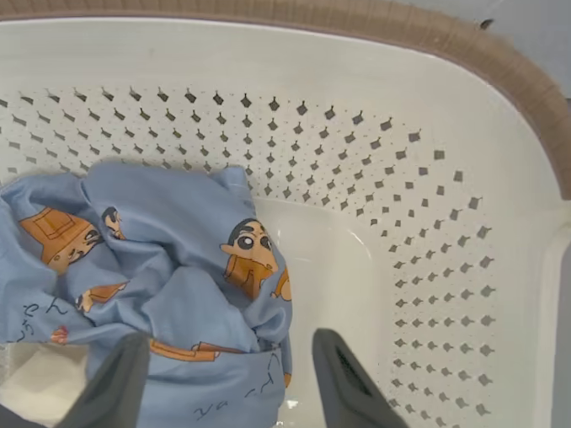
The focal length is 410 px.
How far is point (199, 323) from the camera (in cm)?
17.4
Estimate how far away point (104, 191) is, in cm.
20.9
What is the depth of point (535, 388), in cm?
13.4
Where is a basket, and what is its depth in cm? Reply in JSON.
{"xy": [399, 131], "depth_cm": 16.8}
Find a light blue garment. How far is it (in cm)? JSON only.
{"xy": [197, 260], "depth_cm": 19.9}
